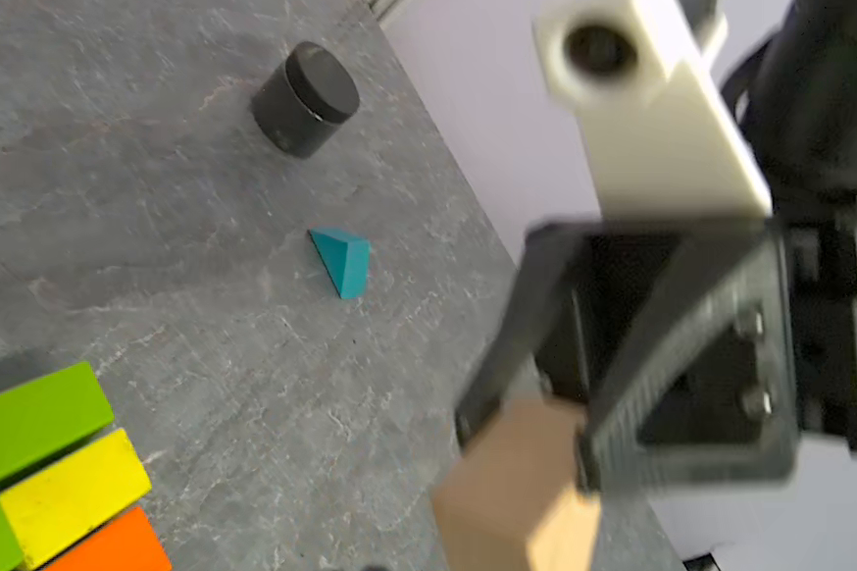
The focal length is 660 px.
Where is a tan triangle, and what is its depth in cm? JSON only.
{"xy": [521, 552], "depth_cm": 13.3}
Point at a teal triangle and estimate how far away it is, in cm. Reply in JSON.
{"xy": [343, 259], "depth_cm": 49.6}
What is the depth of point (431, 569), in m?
0.420
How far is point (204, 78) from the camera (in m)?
0.524
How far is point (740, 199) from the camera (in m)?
0.177
